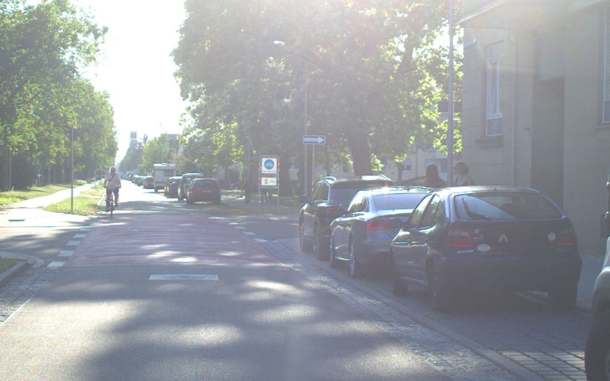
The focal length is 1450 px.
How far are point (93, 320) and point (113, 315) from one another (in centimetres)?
60

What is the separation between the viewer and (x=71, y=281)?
19947 millimetres

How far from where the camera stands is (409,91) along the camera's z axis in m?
58.6

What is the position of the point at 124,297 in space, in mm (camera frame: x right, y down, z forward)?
(-2192, 1290, 17616)

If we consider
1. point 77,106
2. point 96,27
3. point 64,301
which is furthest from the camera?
point 77,106

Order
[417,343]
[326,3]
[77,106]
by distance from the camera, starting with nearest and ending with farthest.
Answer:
[417,343] < [326,3] < [77,106]

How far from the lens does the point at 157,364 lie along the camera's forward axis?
11337 millimetres

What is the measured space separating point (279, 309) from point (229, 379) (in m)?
5.65

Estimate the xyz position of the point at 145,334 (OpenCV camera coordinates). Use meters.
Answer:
(-1.47, 1.32, 13.35)

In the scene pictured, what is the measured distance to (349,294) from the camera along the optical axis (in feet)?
63.2

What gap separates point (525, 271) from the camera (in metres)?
15.9

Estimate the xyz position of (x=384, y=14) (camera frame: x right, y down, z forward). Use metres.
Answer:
(3.66, -8.03, 66.80)

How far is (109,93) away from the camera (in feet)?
233

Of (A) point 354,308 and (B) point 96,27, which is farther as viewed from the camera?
(B) point 96,27

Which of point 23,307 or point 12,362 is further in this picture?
point 23,307

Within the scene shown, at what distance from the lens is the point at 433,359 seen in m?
12.5

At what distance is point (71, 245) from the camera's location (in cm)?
2964

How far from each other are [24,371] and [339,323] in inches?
188

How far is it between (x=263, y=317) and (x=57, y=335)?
2.73 m

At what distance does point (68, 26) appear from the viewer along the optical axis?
5902 cm

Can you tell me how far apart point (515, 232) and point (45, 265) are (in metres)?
11.2

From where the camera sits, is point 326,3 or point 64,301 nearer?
point 64,301

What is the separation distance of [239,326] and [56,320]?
1.91m
